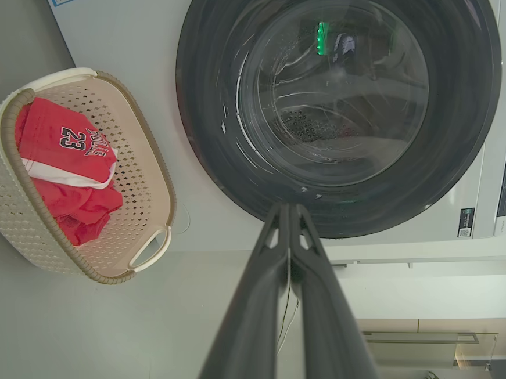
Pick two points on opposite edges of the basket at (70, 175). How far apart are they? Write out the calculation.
Actual size: about 26.5 cm
Endpoints: (19, 89), (130, 278)
Size in the image = sqrt((130 - 19)^2 + (278 - 89)^2) = 219 px
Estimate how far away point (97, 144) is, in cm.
41.1
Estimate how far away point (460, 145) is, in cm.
42.6
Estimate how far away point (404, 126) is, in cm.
46.0
